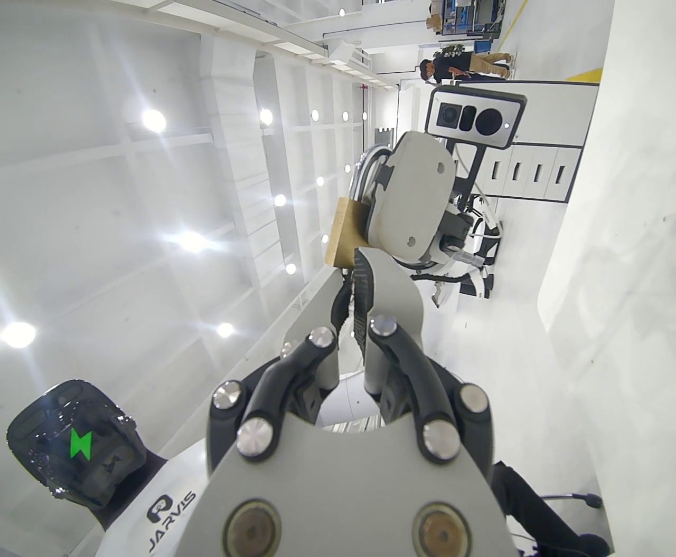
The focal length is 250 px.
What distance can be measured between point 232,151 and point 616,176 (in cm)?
409.4

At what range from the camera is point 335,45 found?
439.7cm

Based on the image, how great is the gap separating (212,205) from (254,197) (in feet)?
2.27

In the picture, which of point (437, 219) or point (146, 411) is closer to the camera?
point (437, 219)

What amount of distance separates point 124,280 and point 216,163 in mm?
1994

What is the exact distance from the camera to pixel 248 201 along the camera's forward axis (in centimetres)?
397.7

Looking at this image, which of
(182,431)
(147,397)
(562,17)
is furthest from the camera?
(182,431)

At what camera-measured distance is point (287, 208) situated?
4825 millimetres

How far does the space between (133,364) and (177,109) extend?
336.9cm

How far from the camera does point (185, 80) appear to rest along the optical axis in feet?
9.79

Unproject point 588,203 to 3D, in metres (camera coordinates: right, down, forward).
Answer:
(0.335, -0.082, 0.347)

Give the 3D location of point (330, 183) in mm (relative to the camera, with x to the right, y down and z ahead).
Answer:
(-434, -1806, 5816)

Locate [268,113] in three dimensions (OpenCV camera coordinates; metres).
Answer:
(-1.360, -2.473, 4.095)

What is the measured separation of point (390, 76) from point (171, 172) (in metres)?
5.15

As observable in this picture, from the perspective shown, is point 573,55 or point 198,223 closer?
point 573,55

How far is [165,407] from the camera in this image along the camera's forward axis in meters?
3.55

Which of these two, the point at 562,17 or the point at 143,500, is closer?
the point at 143,500

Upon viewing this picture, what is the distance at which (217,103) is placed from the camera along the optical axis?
3198 millimetres

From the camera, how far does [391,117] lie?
599.6 centimetres

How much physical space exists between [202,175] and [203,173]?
0.03 m

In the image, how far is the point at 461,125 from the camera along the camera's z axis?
0.624ft

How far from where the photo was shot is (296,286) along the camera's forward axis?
217.97 inches

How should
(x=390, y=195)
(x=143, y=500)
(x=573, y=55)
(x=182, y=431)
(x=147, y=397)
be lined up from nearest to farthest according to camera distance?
(x=390, y=195) < (x=143, y=500) < (x=573, y=55) < (x=147, y=397) < (x=182, y=431)
